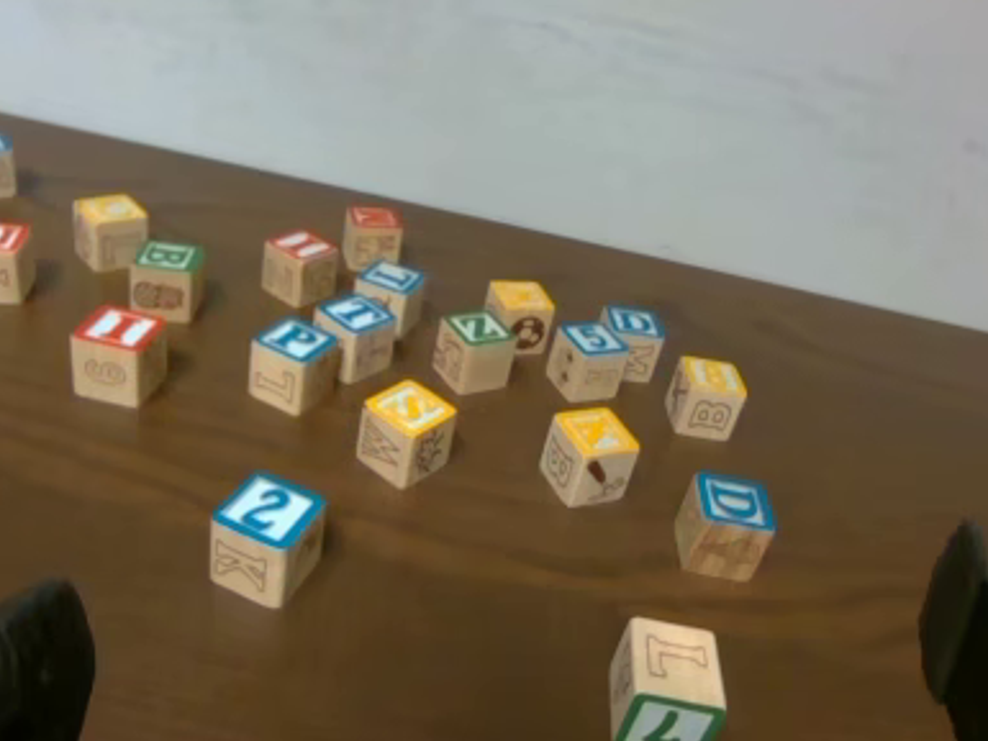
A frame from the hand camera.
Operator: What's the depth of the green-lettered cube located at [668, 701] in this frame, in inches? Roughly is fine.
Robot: 10 in
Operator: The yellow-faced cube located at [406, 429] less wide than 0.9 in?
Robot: no
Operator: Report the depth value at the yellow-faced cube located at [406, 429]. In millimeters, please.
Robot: 344 mm
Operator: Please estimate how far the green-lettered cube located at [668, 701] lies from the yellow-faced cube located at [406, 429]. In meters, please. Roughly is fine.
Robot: 0.15 m
